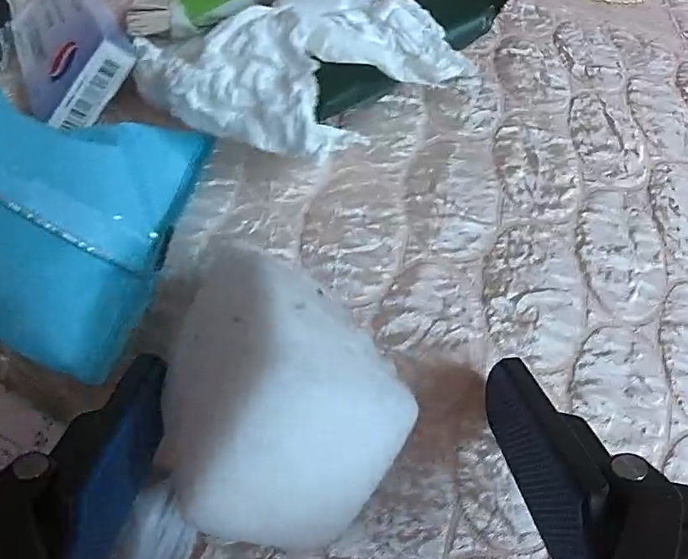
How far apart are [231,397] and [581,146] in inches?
5.63

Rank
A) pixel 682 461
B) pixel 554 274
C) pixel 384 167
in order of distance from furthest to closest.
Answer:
pixel 384 167, pixel 554 274, pixel 682 461

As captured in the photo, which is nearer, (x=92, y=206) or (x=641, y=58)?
(x=92, y=206)

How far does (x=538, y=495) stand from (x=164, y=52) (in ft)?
0.611

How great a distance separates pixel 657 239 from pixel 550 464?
98 millimetres

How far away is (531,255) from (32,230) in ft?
0.468

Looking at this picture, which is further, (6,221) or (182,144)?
(182,144)

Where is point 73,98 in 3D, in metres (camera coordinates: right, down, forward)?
(-0.099, -0.064, 0.162)

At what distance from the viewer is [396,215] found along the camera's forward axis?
0.155 m

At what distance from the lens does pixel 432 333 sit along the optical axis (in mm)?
138

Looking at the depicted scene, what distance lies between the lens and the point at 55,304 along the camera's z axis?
0.123 meters

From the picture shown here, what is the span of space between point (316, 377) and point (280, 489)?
0.073 ft

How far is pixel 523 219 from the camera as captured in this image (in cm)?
15.2

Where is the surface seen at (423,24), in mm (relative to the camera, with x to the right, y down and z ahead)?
(26, -80, 149)

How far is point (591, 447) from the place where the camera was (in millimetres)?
83

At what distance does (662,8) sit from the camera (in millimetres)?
202

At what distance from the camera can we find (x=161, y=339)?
14.2cm

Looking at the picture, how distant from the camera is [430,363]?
13.4 cm

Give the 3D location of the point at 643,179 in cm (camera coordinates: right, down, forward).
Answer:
(10.4, -3.2, 15.5)

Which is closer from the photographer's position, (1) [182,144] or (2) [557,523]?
(2) [557,523]

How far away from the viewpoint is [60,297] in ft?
0.406

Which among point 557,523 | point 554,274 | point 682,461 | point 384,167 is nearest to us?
point 557,523

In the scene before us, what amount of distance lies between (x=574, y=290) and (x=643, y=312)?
2.3cm
